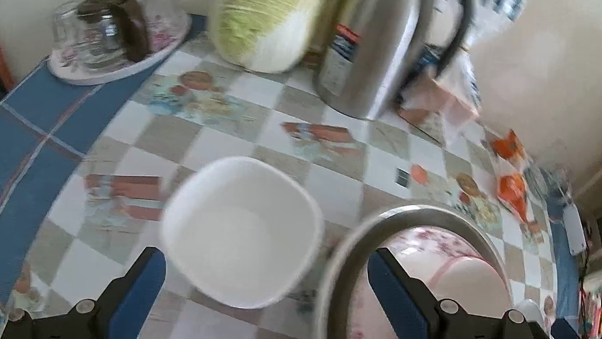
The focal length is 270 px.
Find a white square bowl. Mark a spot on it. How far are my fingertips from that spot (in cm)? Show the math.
Where the fingertips would meet: at (264, 247), depth ≈ 13.1 cm
White square bowl: at (242, 230), depth ≈ 25.3 cm
Ahead = object depth - fingertip depth = 25.3 - 13.1 = 12.2 cm
Right of the fingertips ≈ -2.1 cm
Down from the fingertips ≈ 1.7 cm
Distance = √(ahead² + right² + down²) = √(12.2² + (-2.1)² + 1.7²) = 12.5 cm
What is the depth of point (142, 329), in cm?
19.1
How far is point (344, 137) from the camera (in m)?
0.34
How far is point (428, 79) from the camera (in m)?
0.30
